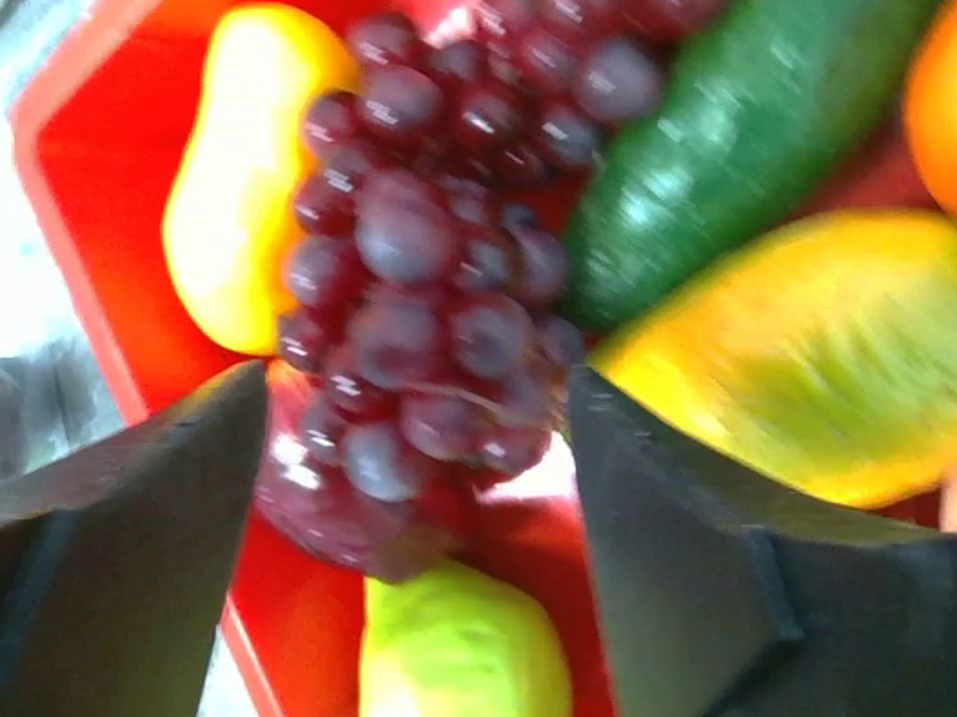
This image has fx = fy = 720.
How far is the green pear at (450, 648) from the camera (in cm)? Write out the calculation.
Real size ≈ 6.3 cm
Edges: (362, 648), (562, 648)
Size in pixels = 562 - 362 = 200 px
Distance = focal length · real size / size in pixels = 720 · 6.3 / 200 = 22.7 cm
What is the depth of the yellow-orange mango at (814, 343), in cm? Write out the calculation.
Real size ≈ 6.0 cm
Edges: (747, 247), (917, 491)
Size in pixels = √((917 - 747)² + (491 - 247)²) = 297 px
Distance = focal length · real size / size in pixels = 720 · 6.0 / 297 = 14.5 cm
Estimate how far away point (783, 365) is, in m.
0.14
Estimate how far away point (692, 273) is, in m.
0.18
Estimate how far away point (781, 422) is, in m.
0.14
